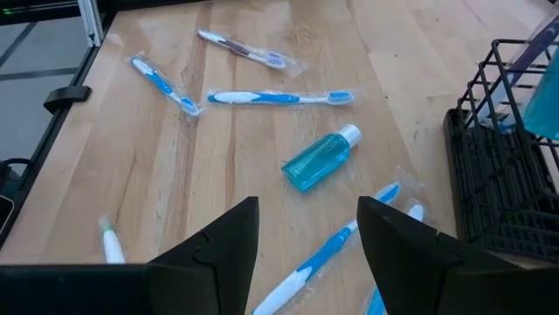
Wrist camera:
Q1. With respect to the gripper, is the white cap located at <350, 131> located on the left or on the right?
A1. right

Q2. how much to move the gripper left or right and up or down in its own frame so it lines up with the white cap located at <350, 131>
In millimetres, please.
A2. 62 millimetres right, then 21 millimetres down

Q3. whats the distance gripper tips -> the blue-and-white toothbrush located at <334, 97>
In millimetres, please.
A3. about 248 millimetres

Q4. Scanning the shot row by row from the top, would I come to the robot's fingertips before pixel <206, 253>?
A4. yes

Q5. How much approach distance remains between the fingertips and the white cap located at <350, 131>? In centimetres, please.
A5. about 19.0 centimetres

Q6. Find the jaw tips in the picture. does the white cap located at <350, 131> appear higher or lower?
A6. higher

